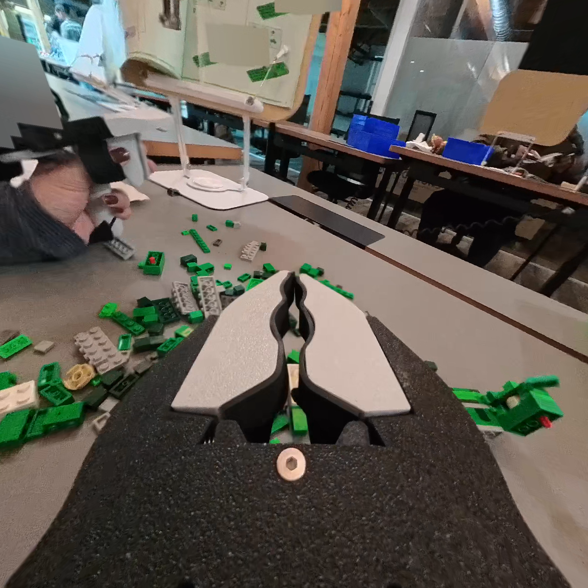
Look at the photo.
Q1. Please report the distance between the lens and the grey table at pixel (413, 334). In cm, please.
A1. That's 27.1 centimetres.

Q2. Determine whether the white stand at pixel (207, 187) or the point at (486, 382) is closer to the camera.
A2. It's the point at (486, 382).

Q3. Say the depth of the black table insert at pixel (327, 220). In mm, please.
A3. Depth: 520 millimetres.

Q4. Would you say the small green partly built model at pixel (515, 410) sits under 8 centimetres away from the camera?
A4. No

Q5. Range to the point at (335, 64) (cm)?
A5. I'd estimate 228.5 centimetres.

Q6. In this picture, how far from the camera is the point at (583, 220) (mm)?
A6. Its depth is about 1096 millimetres.

